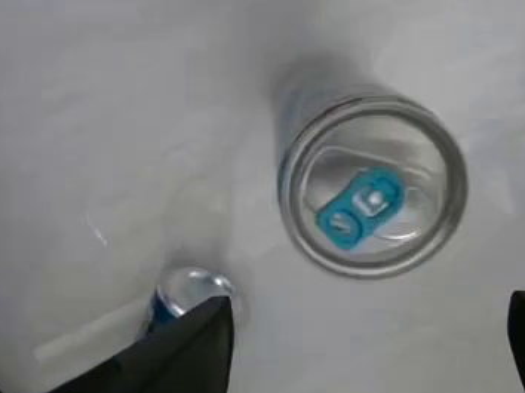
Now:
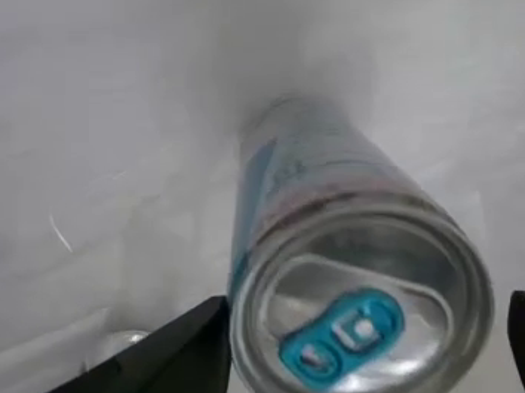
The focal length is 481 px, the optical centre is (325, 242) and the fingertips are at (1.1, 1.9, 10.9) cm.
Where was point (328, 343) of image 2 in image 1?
[350, 211]
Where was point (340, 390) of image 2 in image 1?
[362, 250]
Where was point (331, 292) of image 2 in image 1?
[350, 173]
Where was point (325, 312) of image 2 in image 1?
[347, 187]
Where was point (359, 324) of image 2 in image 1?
[372, 194]
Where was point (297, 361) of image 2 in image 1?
[330, 226]
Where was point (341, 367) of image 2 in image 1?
[362, 230]
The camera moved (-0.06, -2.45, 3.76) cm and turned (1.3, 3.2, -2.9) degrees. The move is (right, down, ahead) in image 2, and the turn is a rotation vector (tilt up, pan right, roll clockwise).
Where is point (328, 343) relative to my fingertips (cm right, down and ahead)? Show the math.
Match in image 1: (350, 211)
Lens distortion: small
Corrected for the turn = (350, 211) rotated by (-1.3, -3.2, 2.9) degrees = (324, 223)
Parallax in y = 223 - 343 = -120 px
Pixels from centre = 223 - 242 = -19 px
Depth = (focal length * move down - pixels from centre * move ahead) / parallax = (481 * (-2.45) - (-19) * 3.76) / (-120) = (-1178.45 - (-71.44)) / (-120) = -1107.01 / (-120) = 9.2 cm
Right of the camera = (x - centre x) * depth / focal length = (328 - 325) * 9.2 / 481 = 0.1 cm
Down from the camera = (y - centre y) * depth / focal length = (343 - 242) * 9.2 / 481 = 1.9 cm
From the fingertips = (right, down, depth) - fingertips = (0.1, 1.9, 9.2) - (1.1, 1.9, 10.9) = (-1.0, 0.0, -1.7) cm
Between the fingers? yes
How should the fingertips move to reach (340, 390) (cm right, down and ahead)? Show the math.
Match in image 1: (362, 250)
Lens distortion: small
Corrected for the turn = (362, 250) rotated by (-1.3, -3.2, 2.9) degrees = (334, 262)
Parallax in y = 262 - 390 = -128 px
Pixels from centre = 262 - 242 = 20 px
Depth = (focal length * move down - pixels from centre * move ahead) / parallax = (481 * (-2.45) - 20 * 3.76) / (-128) = (-1178.45 - 75.2) / (-128) = -1253.65 / (-128) = 9.8 cm
Right of the camera = (x - centre x) * depth / focal length = (340 - 325) * 9.8 / 481 = 0.3 cm
Down from the camera = (y - centre y) * depth / focal length = (390 - 242) * 9.8 / 481 = 3.0 cm
From the fingertips = (right, down, depth) - fingertips = (0.3, 3.0, 9.8) - (1.1, 1.9, 10.9) = (-0.8, 1.1, -1.1) cm
Between the fingers? yes
